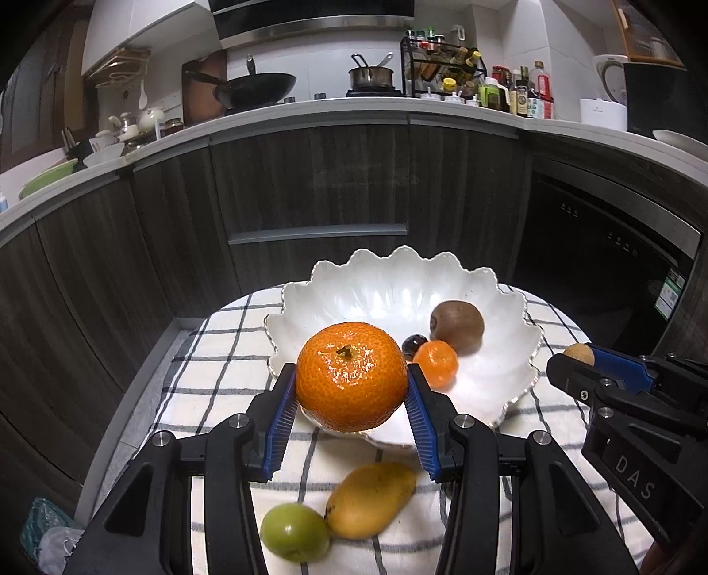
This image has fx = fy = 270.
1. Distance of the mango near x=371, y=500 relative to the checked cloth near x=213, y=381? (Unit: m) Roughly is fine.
0.22 m
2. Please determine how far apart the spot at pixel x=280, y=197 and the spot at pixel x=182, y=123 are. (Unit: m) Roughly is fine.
0.91 m
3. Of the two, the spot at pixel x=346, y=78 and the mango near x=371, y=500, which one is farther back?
The spot at pixel x=346, y=78
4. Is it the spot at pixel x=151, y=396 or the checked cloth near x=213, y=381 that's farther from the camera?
The spot at pixel x=151, y=396
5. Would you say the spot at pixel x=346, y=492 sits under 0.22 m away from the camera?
Yes
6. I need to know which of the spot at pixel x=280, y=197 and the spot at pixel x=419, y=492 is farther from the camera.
The spot at pixel x=280, y=197
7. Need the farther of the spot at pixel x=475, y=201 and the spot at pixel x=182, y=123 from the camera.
The spot at pixel x=182, y=123
